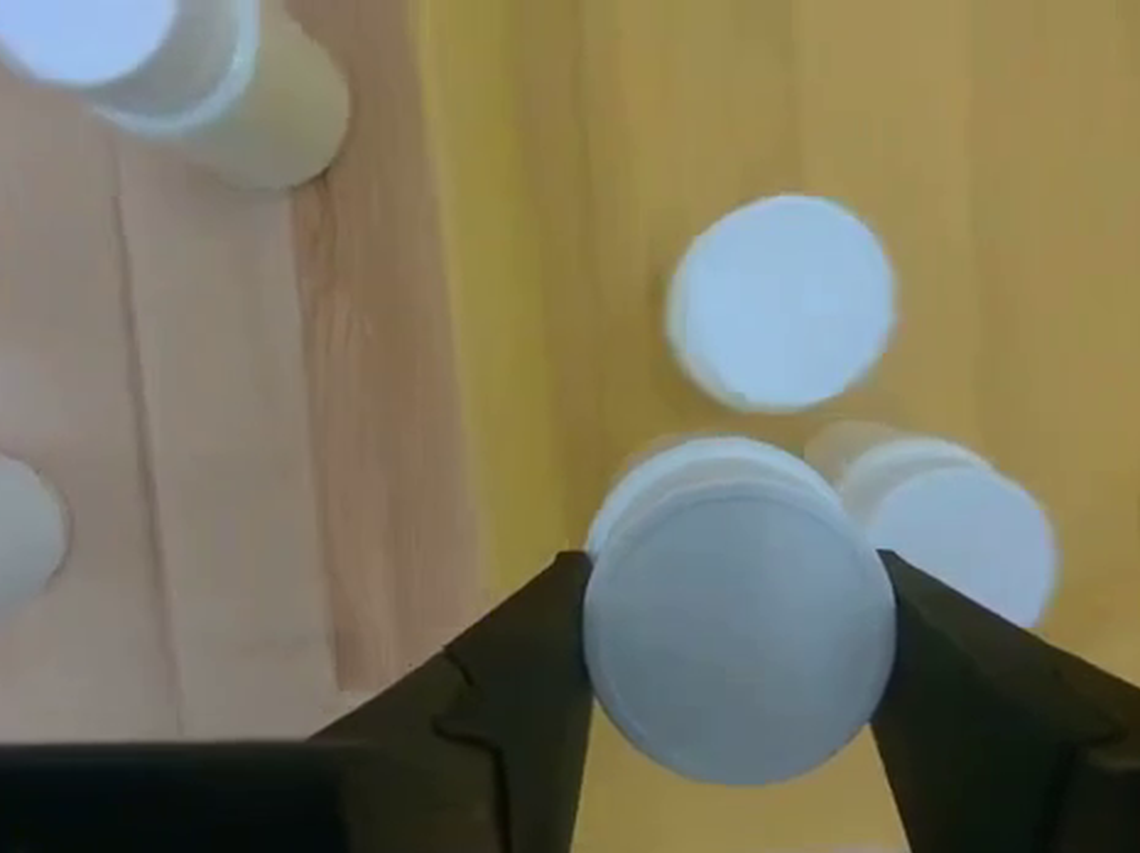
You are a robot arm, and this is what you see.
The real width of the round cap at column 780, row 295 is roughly 38 mm.
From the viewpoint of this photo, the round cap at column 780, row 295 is 134 mm away.
